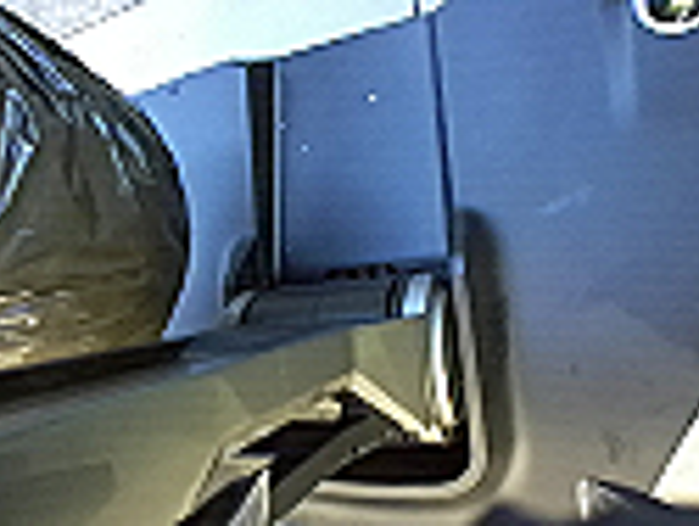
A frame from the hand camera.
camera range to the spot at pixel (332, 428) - 29.3 centimetres
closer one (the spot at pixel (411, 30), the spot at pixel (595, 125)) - the spot at pixel (595, 125)
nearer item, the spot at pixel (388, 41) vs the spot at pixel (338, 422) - the spot at pixel (338, 422)
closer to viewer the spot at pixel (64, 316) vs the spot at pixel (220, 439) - the spot at pixel (220, 439)
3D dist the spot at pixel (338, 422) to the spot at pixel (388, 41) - 35.5 centimetres
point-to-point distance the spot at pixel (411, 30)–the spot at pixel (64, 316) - 37.8 centimetres
